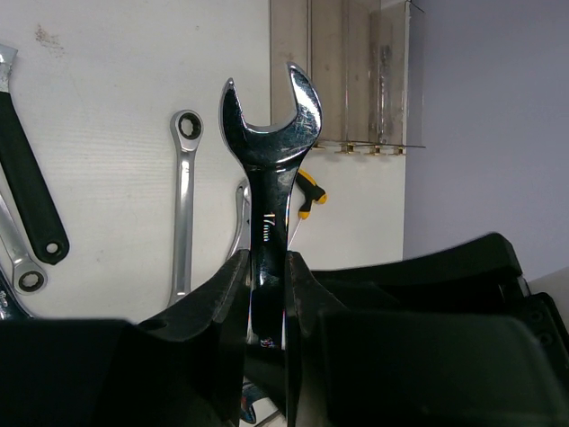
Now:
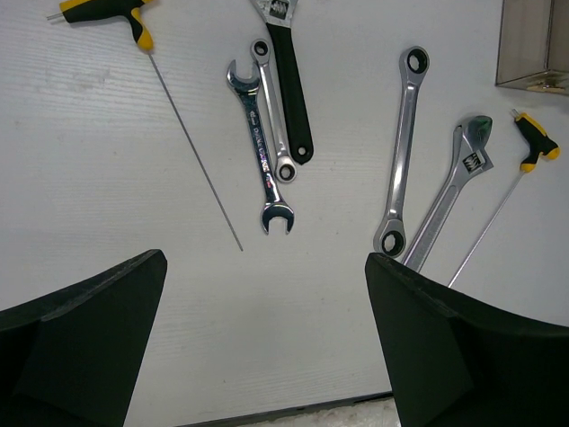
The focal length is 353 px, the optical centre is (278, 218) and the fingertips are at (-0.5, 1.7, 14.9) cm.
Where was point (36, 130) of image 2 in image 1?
out of view
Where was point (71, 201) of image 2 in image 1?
out of view
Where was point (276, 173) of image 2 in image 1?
[15, 286]
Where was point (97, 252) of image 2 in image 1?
out of view
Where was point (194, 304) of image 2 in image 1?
out of view
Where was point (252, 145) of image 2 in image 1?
out of view
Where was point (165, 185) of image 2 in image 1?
out of view
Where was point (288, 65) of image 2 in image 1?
[13, 141]
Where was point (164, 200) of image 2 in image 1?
out of view
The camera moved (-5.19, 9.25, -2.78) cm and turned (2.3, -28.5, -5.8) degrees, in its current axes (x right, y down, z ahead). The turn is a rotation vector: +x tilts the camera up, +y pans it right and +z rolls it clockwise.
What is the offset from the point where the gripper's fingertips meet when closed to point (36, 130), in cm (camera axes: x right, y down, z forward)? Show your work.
In image 1: out of view, so can't triangulate
Estimated depth: about 28.7 cm
Right of the camera: about -20.0 cm
Down from the camera: about -7.3 cm
Offset = (right, down, depth) - fingertips = (-20.0, -7.3, 28.7) - (-0.5, 1.7, 14.9) = (-19.5, -9.0, 13.8) cm
Between the fingers? no
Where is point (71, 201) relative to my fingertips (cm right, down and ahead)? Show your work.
In image 1: out of view, so can't triangulate
Estimated depth: about 30.0 cm
Right of the camera: about -17.9 cm
Down from the camera: about -1.5 cm
Offset = (right, down, depth) - fingertips = (-17.9, -1.5, 30.0) - (-0.5, 1.7, 14.9) = (-17.4, -3.2, 15.1) cm
Between the fingers? no
